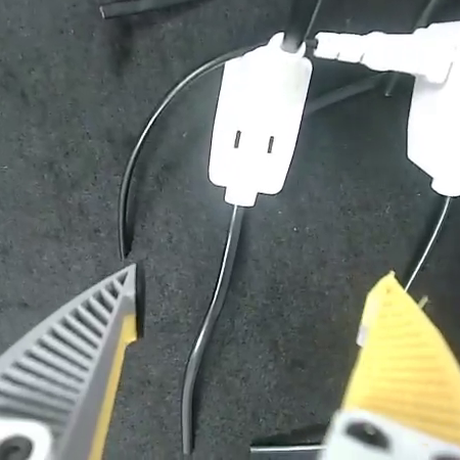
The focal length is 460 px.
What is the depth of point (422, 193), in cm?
18.4
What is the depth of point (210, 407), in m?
0.221
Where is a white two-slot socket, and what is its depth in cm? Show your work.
Position in the image: (264, 87)
Opposite edges: (217, 110), (299, 128)
Apparent size = sqrt((299 - 217)^2 + (128 - 110)^2) = 84 px
True size ≈ 3.0 cm
Distance from the camera = focal length * true size / apparent size = 460 * 3.0 / 84 = 16.4 cm
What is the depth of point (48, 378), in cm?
8.9
